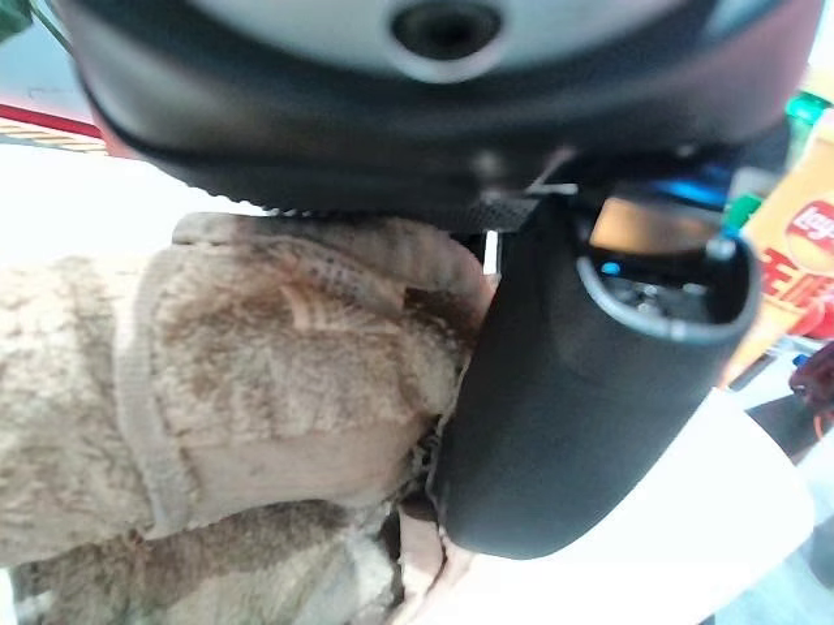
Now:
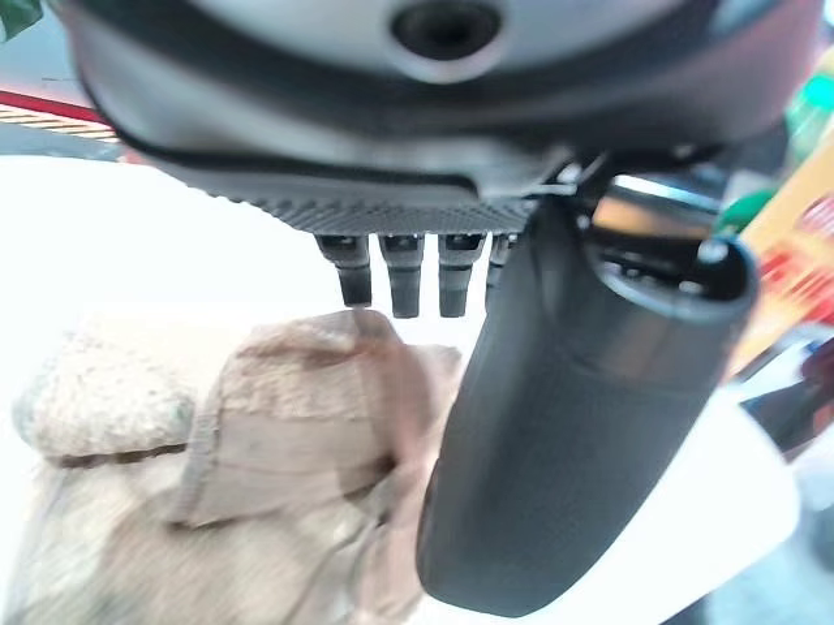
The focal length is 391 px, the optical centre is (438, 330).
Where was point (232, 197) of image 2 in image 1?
on the gripper
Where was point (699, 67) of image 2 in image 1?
on the gripper
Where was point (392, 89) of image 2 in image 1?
on the gripper
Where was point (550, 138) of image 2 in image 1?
on the gripper
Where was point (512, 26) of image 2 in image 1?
on the gripper
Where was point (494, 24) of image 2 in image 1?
on the gripper
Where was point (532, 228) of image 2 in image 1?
on the gripper
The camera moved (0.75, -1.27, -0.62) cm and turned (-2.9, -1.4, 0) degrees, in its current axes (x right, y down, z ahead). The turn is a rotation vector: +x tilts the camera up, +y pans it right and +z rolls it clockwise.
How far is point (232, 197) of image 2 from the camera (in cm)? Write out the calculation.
In image 1: it moves with the camera, so can't triangulate
Depth ≈ 6.4 cm
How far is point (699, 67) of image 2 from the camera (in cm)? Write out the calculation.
In image 1: it moves with the camera, so can't triangulate
Depth ≈ 4.0 cm
